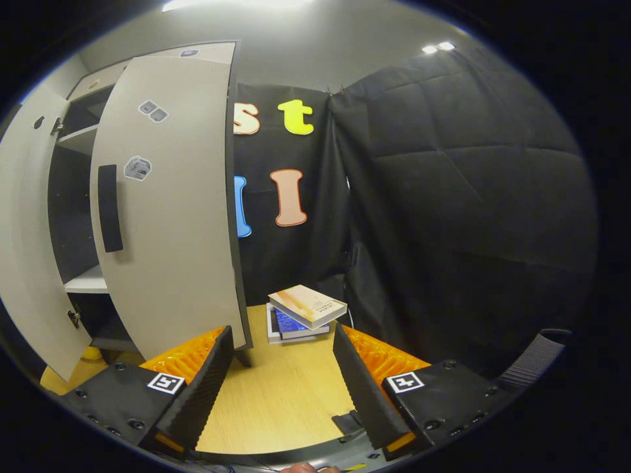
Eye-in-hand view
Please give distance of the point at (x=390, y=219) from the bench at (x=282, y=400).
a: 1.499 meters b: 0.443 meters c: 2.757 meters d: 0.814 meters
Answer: d
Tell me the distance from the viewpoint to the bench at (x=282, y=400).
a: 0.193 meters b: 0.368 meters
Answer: b
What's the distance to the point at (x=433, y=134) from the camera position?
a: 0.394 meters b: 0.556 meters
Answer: b
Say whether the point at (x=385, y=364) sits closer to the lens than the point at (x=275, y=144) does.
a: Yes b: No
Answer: a
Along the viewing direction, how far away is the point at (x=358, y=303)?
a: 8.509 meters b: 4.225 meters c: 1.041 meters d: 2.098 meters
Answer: c
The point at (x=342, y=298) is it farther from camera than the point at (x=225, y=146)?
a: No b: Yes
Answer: b
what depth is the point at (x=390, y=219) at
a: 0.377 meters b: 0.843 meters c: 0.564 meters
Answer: b
